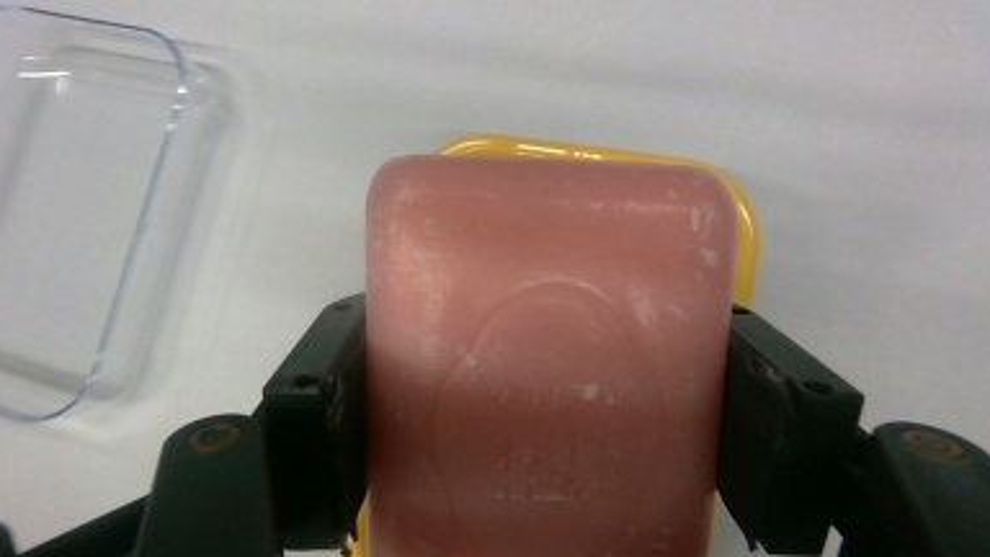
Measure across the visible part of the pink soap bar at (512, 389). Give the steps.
Real size: about 4.7 cm
Endpoints: (369, 385), (720, 395)
Size in pixels = sqrt((720 - 369)^2 + (395 - 385)^2) = 351 px
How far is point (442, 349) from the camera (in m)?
0.070
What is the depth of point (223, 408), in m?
0.197
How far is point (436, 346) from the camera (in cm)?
7.0
